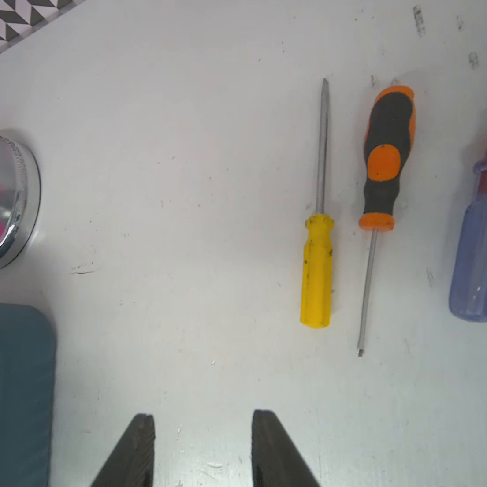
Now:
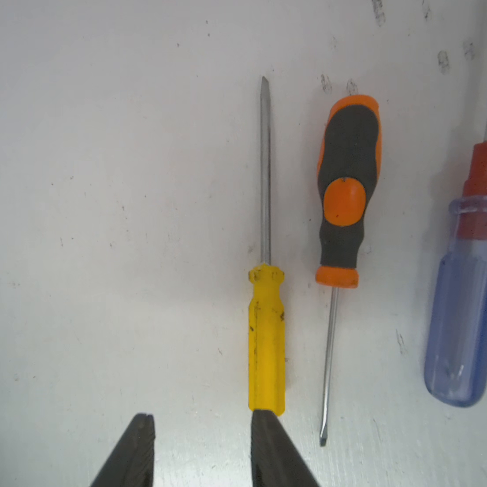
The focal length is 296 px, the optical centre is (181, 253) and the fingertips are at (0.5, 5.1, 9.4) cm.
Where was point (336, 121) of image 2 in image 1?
[378, 105]
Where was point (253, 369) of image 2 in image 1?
[305, 290]
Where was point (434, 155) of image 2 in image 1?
[463, 131]
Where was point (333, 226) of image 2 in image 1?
[374, 182]
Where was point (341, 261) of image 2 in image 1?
[379, 209]
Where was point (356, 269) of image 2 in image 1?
[392, 215]
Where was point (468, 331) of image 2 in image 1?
[483, 261]
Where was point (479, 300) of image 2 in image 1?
out of view
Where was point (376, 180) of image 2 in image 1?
[410, 147]
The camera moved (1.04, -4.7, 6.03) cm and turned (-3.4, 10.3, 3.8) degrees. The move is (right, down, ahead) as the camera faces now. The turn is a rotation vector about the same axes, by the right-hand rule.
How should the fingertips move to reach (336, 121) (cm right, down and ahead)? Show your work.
Match in image 1: (378, 105)
Lens distortion: small, but non-square pixels can throw off triangulation
Depth ≈ 13.4 cm
Right of the camera ≈ 7.0 cm
Down from the camera ≈ -5.6 cm
From the fingertips = (right, down, depth) − fingertips = (7.0, -5.6, 13.4) − (0.5, 5.1, 9.4) = (6.5, -10.7, 4.0) cm
Between the fingers? no
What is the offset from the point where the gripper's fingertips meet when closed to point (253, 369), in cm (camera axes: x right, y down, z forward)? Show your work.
Match in image 1: (305, 290)
Lens distortion: small
Without the rotation = (305, 290) rotated by (3.4, -10.3, -3.8) degrees = (247, 265)
Disparity in y = 265 − 369 = -104 px
Pixels from centre = 265 − 253 = 12 px
Depth = (focal length × move down − pixels from centre × move ahead) ÷ disparity = (296 × (-4.7) − 12 × 6.03) ÷ (-104) = (-1391.2 − 72.36) ÷ (-104) = -1463.56 ÷ (-104) = 14.1 cm
Right of the camera ≈ 3.3 cm
Down from the camera ≈ 5.1 cm
From the fingertips = (right, down, depth) − fingertips = (3.3, 5.1, 14.1) − (0.5, 5.1, 9.4) = (2.8, 0.0, 4.7) cm
Between the fingers? no
